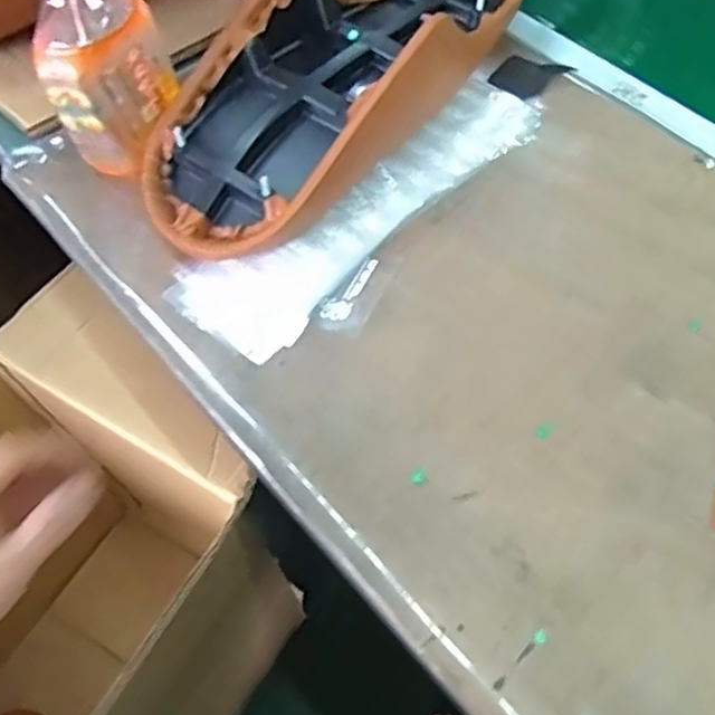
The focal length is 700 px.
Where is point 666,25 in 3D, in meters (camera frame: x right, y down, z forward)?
(0.565, -0.607, 1.226)

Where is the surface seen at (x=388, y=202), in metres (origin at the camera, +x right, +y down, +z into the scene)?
(0.029, -0.141, 0.632)

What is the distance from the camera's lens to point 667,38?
124.3 cm

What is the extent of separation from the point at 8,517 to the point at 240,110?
15.90 inches

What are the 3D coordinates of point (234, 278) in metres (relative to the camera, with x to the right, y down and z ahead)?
(-0.103, -0.068, 0.607)

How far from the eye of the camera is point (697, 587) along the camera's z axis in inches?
17.81

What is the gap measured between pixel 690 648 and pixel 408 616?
17.8 cm

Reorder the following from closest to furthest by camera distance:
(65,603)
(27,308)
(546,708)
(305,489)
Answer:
(546,708)
(305,489)
(27,308)
(65,603)

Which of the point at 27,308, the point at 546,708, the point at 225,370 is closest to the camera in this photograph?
the point at 546,708

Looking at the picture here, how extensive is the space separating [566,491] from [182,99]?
1.518 ft

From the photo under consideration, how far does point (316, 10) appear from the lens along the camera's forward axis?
2.174ft

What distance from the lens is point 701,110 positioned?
1.31 meters

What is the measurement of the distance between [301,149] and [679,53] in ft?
3.22

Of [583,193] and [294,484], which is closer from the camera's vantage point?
[294,484]

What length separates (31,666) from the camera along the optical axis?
1.15 meters

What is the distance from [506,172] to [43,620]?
3.300 feet

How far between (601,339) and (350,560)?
0.864 ft

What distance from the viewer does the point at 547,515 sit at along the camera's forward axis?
482 mm

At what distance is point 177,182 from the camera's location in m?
0.63

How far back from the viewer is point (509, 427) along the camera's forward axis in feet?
1.70

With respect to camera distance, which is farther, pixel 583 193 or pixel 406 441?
pixel 583 193

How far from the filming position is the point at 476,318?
0.57 metres

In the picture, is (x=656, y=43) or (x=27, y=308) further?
(x=656, y=43)
